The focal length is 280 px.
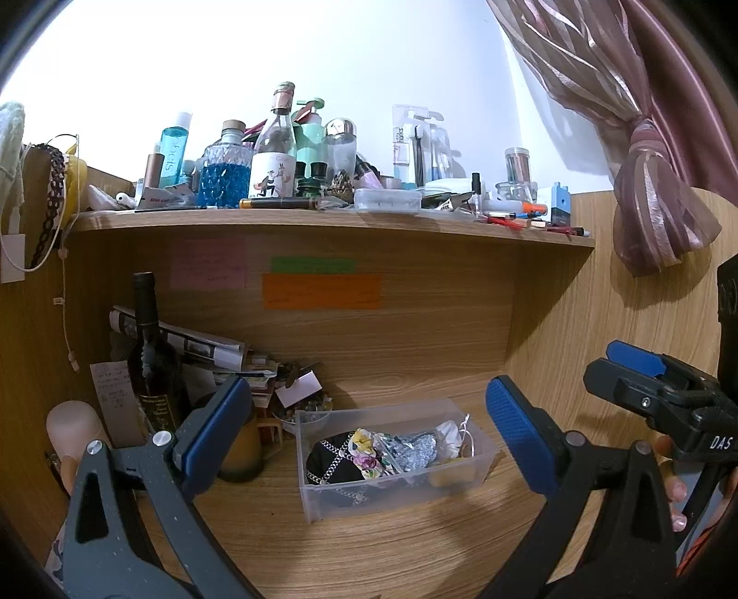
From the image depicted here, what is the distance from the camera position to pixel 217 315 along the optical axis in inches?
17.65

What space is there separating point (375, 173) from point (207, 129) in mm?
325

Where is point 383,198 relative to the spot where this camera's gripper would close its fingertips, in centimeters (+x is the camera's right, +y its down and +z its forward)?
(1.5, -12.8, 12.0)

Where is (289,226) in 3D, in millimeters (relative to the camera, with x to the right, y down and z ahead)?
(-75, -70, 260)

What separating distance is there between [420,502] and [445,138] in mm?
593

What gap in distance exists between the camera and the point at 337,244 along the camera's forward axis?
0.481 m

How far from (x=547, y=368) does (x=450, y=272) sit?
28.5 cm

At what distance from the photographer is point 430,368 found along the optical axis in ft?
1.877

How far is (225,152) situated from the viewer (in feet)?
0.832

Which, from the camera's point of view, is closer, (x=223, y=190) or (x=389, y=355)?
(x=223, y=190)

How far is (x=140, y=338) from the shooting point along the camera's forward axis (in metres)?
0.234

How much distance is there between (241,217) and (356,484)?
0.980 feet

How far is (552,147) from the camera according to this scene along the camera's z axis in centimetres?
46.1

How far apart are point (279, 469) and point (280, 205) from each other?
1.196 ft

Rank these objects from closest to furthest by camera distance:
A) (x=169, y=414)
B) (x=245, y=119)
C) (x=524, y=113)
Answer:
(x=169, y=414)
(x=245, y=119)
(x=524, y=113)

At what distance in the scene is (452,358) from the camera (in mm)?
582

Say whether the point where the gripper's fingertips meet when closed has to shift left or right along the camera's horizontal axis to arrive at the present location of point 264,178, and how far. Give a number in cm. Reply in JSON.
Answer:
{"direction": "left", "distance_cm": 10.9}

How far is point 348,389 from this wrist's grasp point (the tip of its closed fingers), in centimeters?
42.9

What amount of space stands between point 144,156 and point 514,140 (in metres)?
0.805

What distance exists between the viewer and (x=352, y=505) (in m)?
0.271

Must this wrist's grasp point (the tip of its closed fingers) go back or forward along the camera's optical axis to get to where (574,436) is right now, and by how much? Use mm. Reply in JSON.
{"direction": "back", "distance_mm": 69}

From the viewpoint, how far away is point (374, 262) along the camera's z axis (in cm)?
50.3

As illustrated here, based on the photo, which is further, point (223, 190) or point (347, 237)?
point (347, 237)

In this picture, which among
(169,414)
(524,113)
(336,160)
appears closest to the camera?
(169,414)

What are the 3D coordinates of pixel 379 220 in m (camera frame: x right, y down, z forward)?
(0.012, -0.076, 0.270)

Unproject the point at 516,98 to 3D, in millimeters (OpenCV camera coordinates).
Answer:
(387, -523, 522)

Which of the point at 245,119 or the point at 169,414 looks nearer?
the point at 169,414
